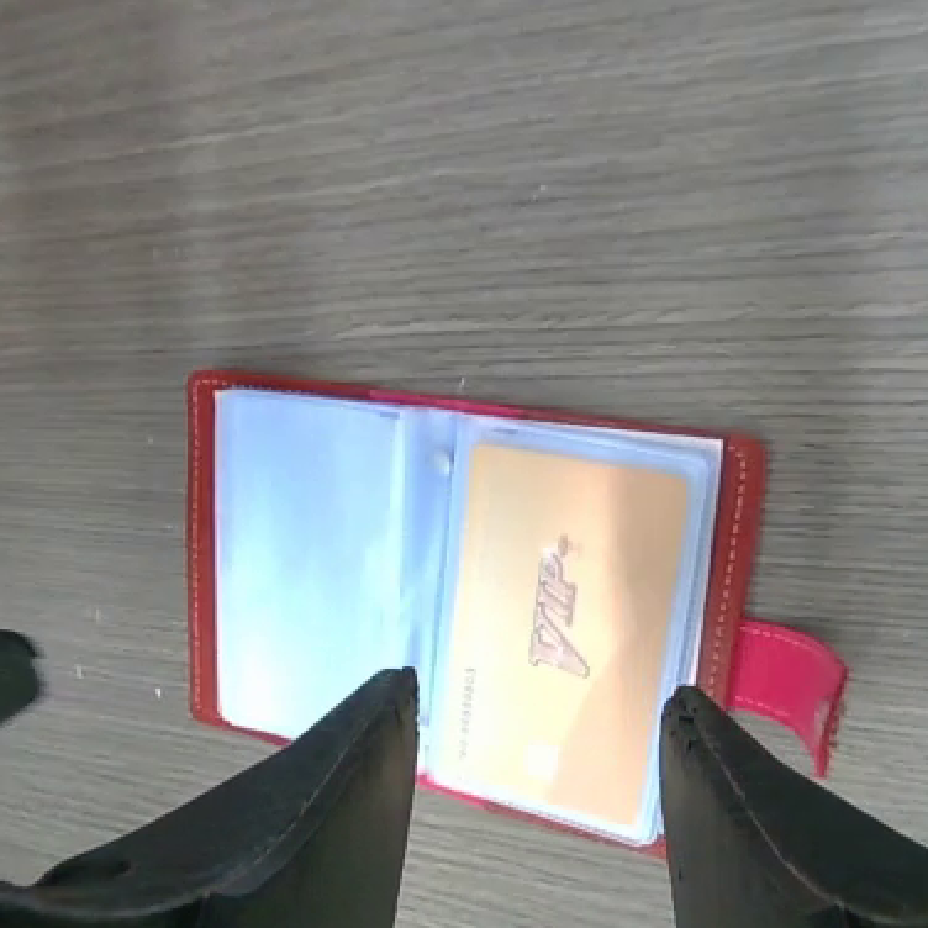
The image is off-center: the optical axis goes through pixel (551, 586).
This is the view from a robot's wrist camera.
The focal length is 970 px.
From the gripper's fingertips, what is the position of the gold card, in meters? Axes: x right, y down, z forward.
0.008, -0.029, 0.075

